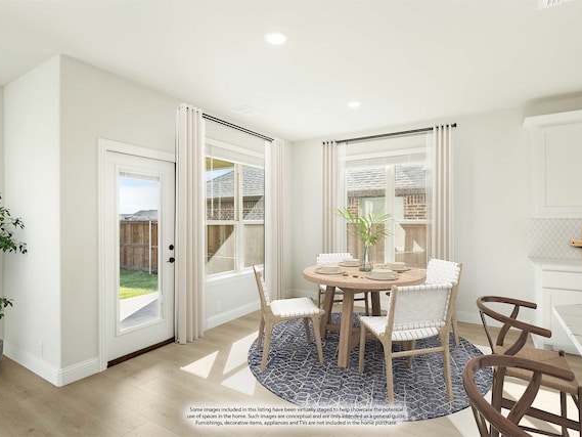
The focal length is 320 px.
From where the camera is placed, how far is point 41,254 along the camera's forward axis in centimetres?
287

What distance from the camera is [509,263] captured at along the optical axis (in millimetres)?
3998

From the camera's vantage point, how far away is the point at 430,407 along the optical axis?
2.33m

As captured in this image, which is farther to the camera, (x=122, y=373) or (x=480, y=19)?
(x=122, y=373)

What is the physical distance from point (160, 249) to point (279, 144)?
2.58m

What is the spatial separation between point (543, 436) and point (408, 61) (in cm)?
291

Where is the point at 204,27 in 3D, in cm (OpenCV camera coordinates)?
(-62, -136, 232)

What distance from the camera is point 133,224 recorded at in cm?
330

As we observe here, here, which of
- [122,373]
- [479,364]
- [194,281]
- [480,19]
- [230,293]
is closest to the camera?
[479,364]

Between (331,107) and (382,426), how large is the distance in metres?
3.29

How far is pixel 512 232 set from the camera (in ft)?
13.0

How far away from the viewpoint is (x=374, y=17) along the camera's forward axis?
218cm

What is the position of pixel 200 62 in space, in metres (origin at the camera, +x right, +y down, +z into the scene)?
(-0.79, -1.36, 2.84)

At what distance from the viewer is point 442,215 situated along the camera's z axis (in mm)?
4261

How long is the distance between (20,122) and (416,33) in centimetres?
356

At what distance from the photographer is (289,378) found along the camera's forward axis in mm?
2772

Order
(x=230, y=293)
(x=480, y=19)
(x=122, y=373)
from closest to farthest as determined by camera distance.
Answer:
(x=480, y=19) → (x=122, y=373) → (x=230, y=293)

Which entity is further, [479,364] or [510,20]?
[510,20]

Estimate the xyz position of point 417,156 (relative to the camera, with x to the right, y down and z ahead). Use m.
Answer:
(1.82, -0.89, 4.60)

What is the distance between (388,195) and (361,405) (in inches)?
125

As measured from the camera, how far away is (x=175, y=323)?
364 cm

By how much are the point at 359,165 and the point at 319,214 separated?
1.05m

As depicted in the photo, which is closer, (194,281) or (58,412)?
(58,412)
